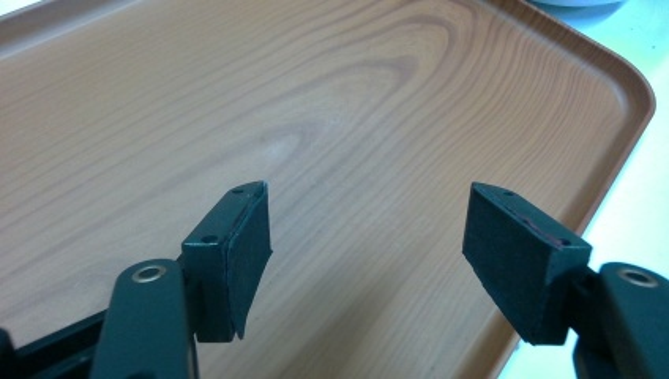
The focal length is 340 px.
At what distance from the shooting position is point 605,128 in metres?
0.191

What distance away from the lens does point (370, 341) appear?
0.127m

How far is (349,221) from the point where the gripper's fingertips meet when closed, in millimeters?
36

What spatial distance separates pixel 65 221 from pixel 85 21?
0.121 m

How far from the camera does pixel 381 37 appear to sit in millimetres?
206

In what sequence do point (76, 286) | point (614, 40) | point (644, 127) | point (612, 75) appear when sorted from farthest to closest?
point (614, 40) → point (612, 75) → point (644, 127) → point (76, 286)

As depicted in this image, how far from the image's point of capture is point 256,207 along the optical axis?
85 millimetres

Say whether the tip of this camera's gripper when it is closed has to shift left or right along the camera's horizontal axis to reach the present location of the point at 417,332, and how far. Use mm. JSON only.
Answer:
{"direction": "right", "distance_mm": 22}

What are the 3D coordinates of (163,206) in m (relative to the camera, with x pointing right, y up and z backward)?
(-0.072, -0.007, -0.143)

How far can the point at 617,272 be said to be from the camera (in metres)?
0.064

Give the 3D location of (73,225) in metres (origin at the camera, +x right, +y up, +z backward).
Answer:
(-0.104, -0.014, -0.135)

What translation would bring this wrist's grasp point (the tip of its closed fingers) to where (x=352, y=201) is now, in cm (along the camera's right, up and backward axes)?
(-0.2, 0.2, -4.0)

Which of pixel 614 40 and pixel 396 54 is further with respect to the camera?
pixel 614 40

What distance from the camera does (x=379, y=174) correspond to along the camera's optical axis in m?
0.162

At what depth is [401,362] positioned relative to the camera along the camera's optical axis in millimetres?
125

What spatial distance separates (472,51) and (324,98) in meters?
0.103

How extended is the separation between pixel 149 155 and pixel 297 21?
11.7 centimetres

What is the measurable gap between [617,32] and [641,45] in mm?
17

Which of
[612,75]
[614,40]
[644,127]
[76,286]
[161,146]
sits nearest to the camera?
[76,286]

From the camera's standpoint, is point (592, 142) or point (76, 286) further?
point (592, 142)

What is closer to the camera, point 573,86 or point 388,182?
point 388,182

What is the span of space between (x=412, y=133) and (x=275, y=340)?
115 millimetres

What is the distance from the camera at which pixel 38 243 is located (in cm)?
13.0

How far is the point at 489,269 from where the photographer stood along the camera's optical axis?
9.1cm

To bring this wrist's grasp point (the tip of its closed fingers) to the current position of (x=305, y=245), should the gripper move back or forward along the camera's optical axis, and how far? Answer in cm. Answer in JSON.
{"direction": "forward", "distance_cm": 2.8}

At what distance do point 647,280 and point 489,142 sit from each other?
0.125 metres

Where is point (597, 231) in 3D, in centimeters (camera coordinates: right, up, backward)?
(12.5, -2.0, -16.2)
